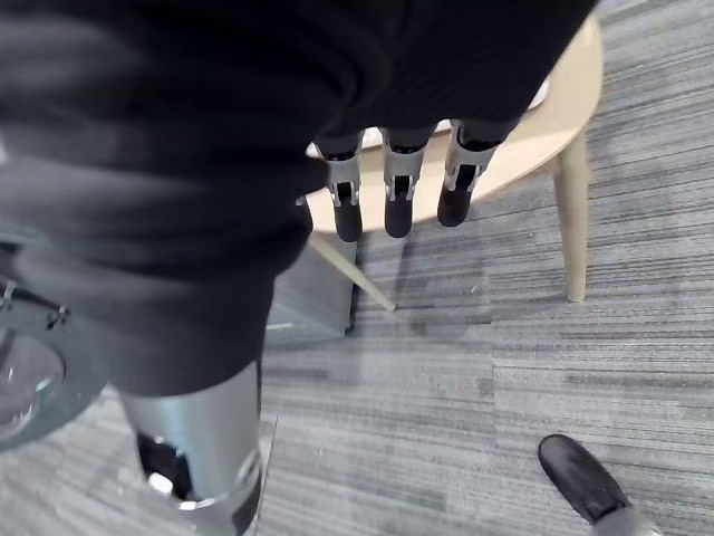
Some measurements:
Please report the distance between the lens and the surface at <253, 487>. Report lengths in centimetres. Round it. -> The depth is 10 centimetres.
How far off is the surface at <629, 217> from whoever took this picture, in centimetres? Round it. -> The surface at <629, 217> sits about 63 centimetres away.
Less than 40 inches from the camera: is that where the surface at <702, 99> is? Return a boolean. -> true
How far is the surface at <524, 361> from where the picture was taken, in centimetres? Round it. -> 64 centimetres or so.
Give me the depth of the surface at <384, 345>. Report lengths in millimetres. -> 779 millimetres or so.
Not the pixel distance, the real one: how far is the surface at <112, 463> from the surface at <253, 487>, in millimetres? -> 1255 millimetres
